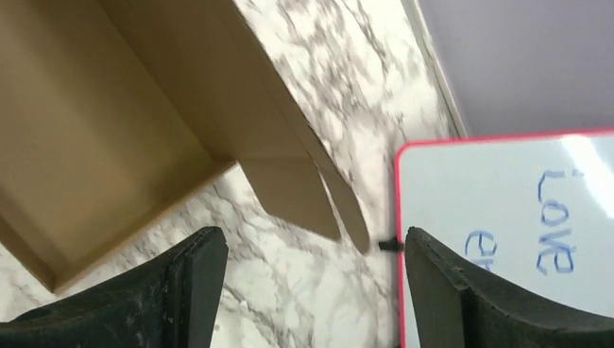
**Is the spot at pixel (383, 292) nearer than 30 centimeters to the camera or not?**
no

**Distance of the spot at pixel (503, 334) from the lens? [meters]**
Maybe 0.062 meters.

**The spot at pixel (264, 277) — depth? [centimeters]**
Somewhere near 46.4 centimeters.

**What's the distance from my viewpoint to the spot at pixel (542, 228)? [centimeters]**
46.5 centimeters from the camera.

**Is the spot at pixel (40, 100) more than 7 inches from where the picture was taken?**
yes

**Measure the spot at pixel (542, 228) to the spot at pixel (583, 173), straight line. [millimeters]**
They're about 77 millimeters apart.

